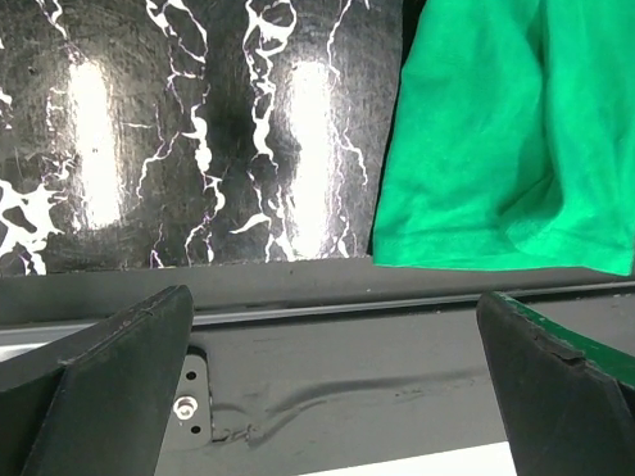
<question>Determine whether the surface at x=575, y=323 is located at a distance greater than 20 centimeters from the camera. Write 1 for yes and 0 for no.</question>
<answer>1</answer>
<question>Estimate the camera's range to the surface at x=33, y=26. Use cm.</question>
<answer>24.5 centimeters</answer>
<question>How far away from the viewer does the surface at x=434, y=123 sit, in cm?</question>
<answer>28.9 centimeters</answer>
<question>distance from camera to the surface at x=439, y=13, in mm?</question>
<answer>255 millimeters</answer>
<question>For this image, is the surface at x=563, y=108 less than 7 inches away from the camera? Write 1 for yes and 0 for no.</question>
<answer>0</answer>
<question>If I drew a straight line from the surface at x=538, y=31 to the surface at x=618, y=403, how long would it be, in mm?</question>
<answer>257 millimeters</answer>
